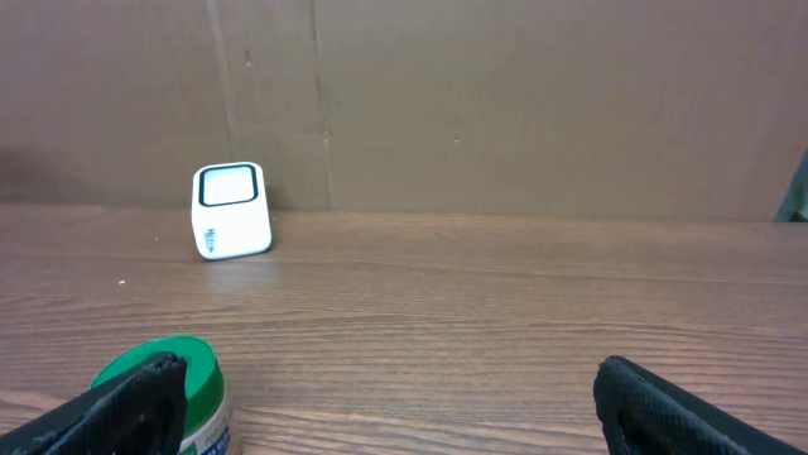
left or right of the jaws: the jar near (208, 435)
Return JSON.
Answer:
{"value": "left"}
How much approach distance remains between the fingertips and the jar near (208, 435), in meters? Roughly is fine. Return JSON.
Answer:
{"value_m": 0.09}
